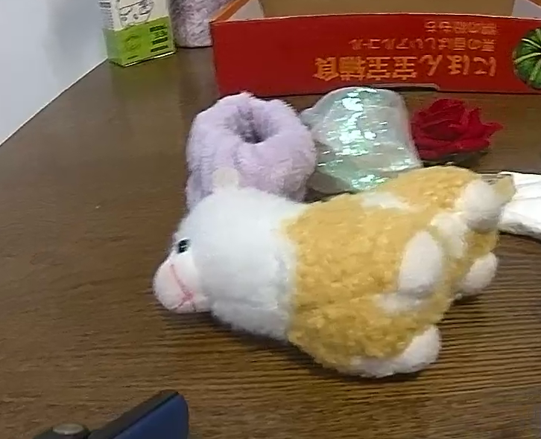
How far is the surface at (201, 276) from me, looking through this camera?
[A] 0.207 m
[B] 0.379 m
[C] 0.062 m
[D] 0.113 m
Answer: A
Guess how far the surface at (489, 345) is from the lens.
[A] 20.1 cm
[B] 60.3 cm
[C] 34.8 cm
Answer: A
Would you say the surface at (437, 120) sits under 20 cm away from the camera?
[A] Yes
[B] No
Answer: B
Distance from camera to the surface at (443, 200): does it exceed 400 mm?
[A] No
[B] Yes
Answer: A
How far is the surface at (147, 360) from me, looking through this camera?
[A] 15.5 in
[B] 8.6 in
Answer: B
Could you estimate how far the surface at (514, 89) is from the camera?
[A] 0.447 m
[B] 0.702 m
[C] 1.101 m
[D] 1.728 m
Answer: A
